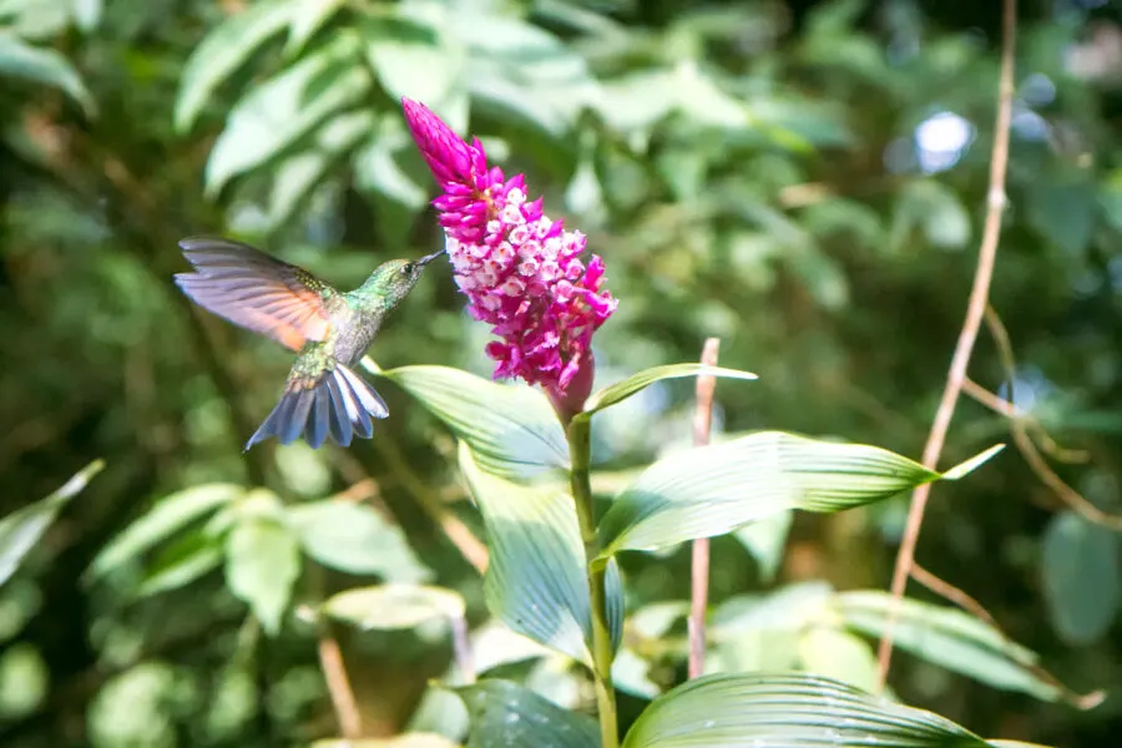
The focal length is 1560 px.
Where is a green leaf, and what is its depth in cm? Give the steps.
Location: (752, 488)
Edges: (606, 514), (999, 446)
Apparent size = sqrt((999 - 606)^2 + (514 - 446)^2) = 399 px
Actual size: about 11.9 cm
Distance from the camera = focal length * actual size / apparent size = 1560 * 11.9 / 399 = 46.5 cm
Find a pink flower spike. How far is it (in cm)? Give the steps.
Location: (515, 266)
Edges: (408, 99), (587, 395)
Apparent size = sqrt((587 - 408)^2 + (395 - 99)^2) = 346 px
Actual size: about 9.9 cm
Distance from the camera = focal length * actual size / apparent size = 1560 * 9.9 / 346 = 44.6 cm
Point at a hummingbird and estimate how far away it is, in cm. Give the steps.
Location: (303, 332)
Edges: (206, 237), (385, 417)
Apparent size = sqrt((385 - 206)^2 + (417 - 237)^2) = 254 px
Actual size: about 7.6 cm
Distance from the camera = focal length * actual size / apparent size = 1560 * 7.6 / 254 = 46.7 cm
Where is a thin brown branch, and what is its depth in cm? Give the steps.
Location: (702, 542)
Edges: (695, 677), (709, 338)
Apparent size = sqrt((709 - 695)^2 + (677 - 338)^2) = 339 px
Actual size: about 12.5 cm
Distance from the camera = focal length * actual size / apparent size = 1560 * 12.5 / 339 = 57.5 cm
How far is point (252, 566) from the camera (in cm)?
66.9
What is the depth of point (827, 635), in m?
0.65
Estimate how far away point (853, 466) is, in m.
0.46
